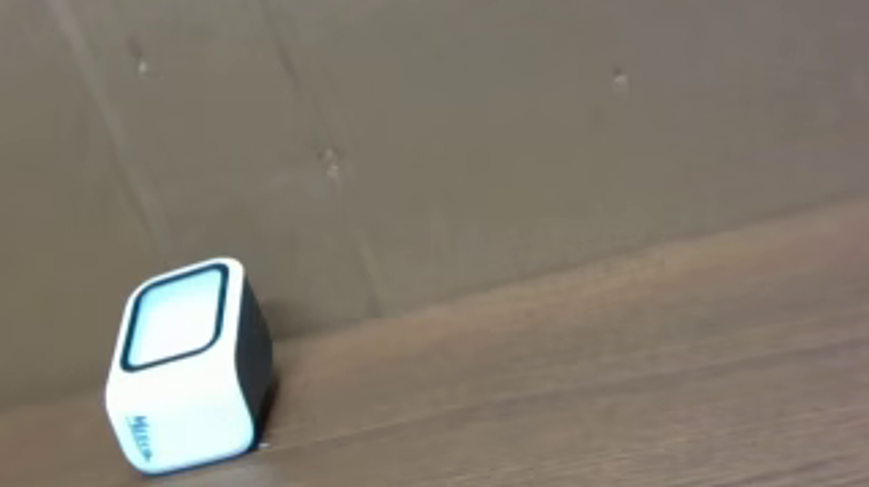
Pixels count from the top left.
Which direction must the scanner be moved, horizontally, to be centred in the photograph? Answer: Right
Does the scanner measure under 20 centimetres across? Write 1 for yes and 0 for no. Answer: 1
